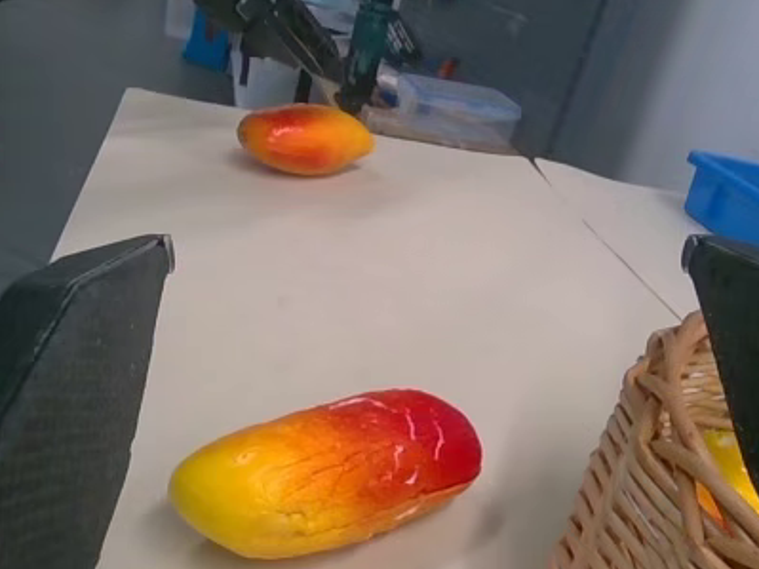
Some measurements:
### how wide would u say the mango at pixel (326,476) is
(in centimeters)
4.5 cm.

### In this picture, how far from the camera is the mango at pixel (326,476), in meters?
0.238 m.

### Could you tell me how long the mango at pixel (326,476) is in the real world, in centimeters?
10.9 cm.

